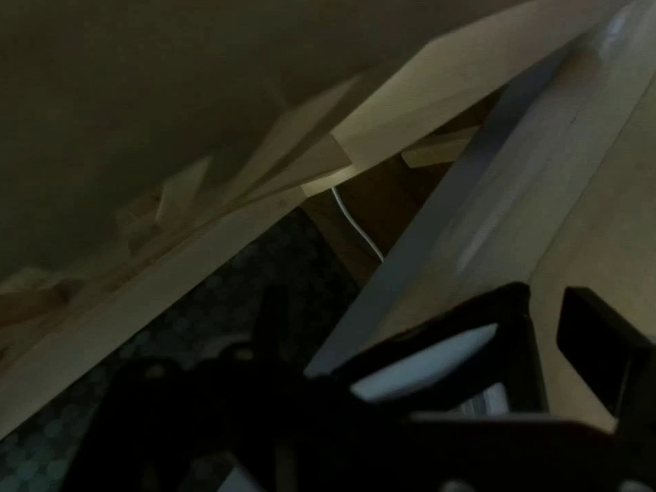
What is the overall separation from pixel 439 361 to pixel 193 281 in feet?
1.165

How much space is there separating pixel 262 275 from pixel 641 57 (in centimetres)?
35.6

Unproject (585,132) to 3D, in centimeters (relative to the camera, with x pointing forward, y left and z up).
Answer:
(21.4, -11.0, 4.8)

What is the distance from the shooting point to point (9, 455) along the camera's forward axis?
1.246 feet

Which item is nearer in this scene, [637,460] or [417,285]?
[637,460]

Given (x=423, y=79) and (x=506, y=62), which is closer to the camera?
(x=506, y=62)

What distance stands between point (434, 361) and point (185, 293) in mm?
350

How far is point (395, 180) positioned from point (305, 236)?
66.4 cm

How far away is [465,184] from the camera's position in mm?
237

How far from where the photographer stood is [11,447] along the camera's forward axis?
38.2 centimetres

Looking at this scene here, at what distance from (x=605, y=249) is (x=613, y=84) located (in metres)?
0.074

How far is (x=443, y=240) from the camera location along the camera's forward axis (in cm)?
20.1

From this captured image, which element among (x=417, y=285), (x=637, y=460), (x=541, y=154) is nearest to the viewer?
(x=637, y=460)

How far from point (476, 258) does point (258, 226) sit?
0.340 meters

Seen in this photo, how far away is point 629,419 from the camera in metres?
0.088

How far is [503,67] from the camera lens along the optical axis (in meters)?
0.247

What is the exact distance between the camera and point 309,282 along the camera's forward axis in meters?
0.518

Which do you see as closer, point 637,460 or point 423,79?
point 637,460

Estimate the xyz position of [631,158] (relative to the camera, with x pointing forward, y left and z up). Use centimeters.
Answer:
(22.1, -13.4, 3.9)

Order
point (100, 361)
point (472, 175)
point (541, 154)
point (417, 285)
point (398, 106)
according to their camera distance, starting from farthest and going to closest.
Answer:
point (100, 361) > point (398, 106) > point (472, 175) > point (541, 154) > point (417, 285)

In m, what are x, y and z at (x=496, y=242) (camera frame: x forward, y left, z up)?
(0.194, -0.065, 0.001)

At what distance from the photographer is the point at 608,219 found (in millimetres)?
216

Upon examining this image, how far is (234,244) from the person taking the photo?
493 millimetres
